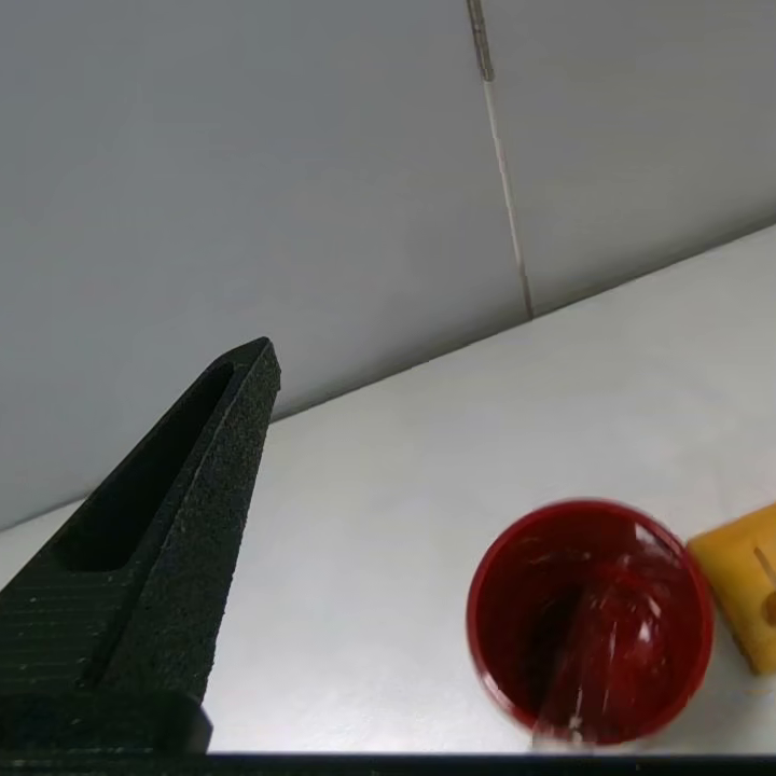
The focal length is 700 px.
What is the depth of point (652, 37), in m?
0.297
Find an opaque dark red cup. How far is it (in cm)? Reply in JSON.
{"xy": [592, 621], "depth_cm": 30.6}
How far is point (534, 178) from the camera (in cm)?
33.7
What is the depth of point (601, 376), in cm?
38.4
